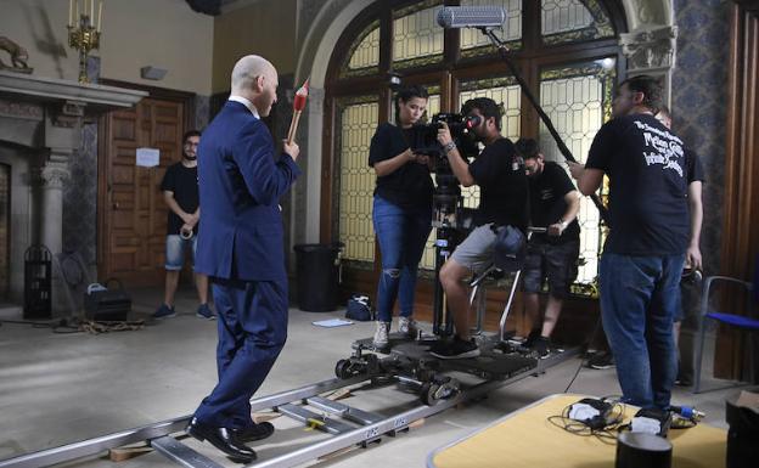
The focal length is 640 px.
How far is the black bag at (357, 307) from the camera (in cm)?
547.3
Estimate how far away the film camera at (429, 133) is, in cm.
322.9
